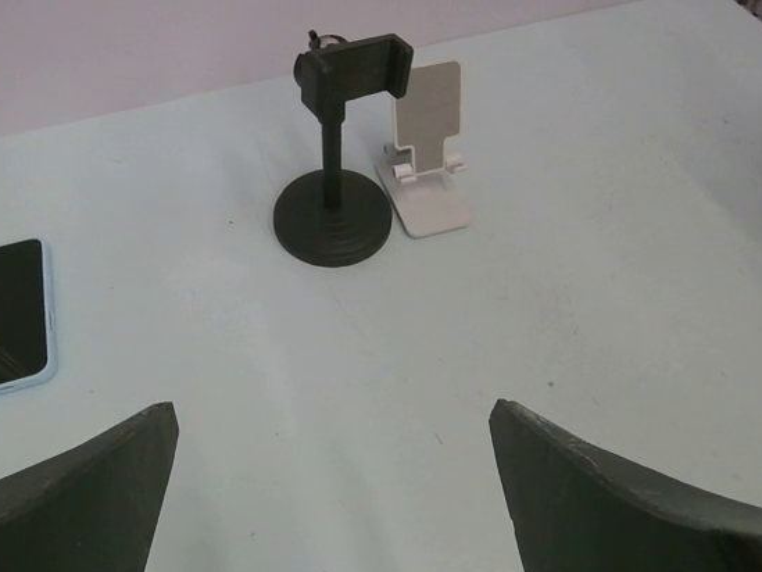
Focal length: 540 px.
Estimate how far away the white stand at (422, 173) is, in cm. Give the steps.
True size ≈ 14.2 cm
Edge pixels: (414, 68), (427, 234)
Size in the image = sqrt((427 - 414)^2 + (234 - 68)^2) = 167 px
Distance from the camera = focal length * true size / size in the image = 540 * 14.2 / 167 = 45.9 cm
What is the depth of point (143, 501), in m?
0.121
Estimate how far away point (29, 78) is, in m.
0.537
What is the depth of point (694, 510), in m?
0.070
